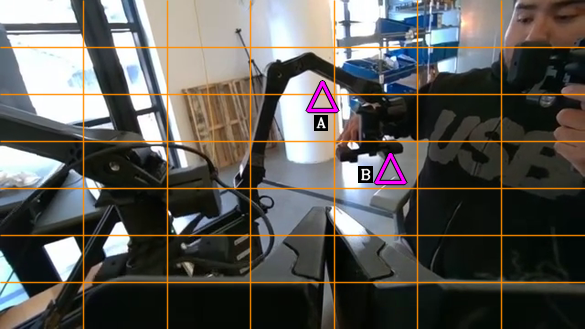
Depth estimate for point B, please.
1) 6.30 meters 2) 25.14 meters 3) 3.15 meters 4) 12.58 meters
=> 3) 3.15 meters
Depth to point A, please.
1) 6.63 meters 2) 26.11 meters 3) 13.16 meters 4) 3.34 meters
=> 4) 3.34 meters
